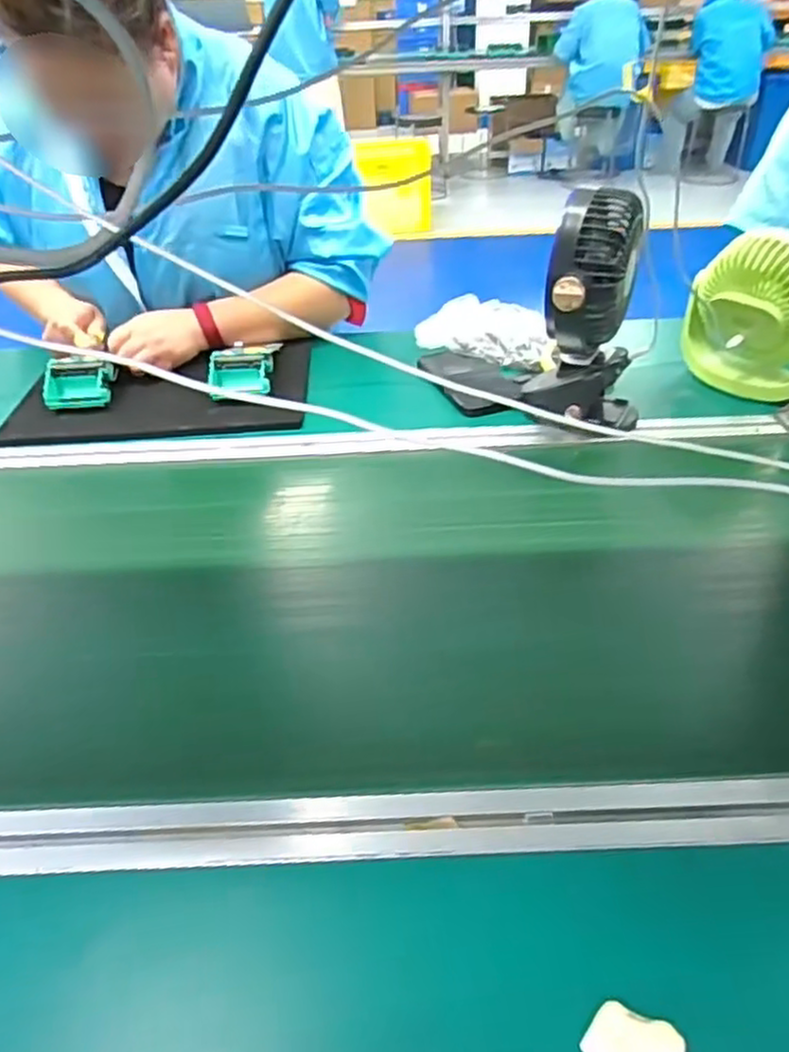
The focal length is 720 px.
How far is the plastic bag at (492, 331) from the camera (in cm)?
94.0
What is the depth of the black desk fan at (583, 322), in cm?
72.8
